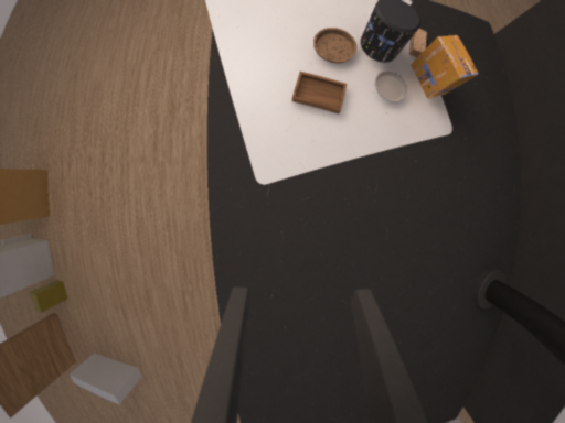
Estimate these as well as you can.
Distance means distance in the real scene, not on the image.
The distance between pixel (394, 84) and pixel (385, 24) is 123 mm.
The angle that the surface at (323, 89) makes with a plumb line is 89°.
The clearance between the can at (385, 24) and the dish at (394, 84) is 20 mm.
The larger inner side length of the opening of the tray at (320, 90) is 71 mm.
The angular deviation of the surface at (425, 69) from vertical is 0°.
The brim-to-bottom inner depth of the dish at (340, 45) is 12 mm.
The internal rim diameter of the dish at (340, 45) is 68 mm.
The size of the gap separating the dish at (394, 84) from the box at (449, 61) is 38 mm.
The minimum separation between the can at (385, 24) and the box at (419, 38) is 25 mm.
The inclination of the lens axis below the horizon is 84°.
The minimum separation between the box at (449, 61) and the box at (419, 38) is 7 mm.
